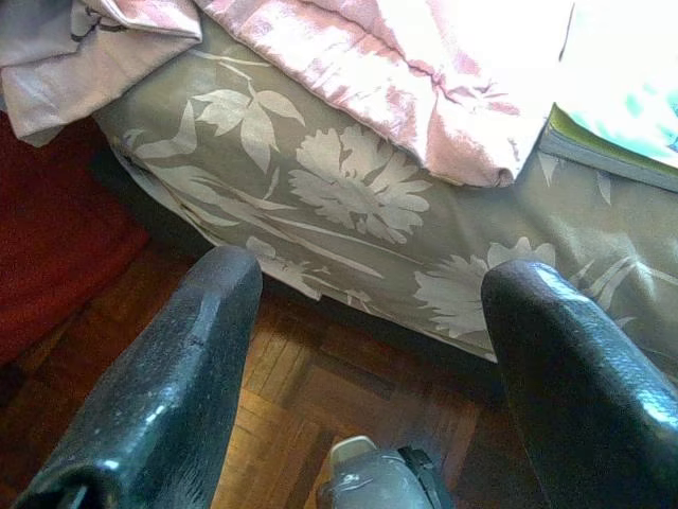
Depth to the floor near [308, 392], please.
It's 630 mm away.
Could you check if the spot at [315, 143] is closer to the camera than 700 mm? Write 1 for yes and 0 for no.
1
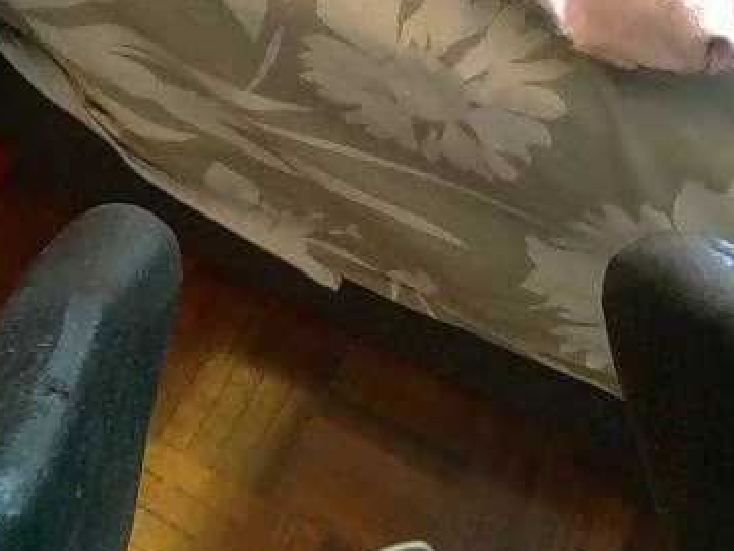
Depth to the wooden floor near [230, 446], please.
It's 652 mm away.
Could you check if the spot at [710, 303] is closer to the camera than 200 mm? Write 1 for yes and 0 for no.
1
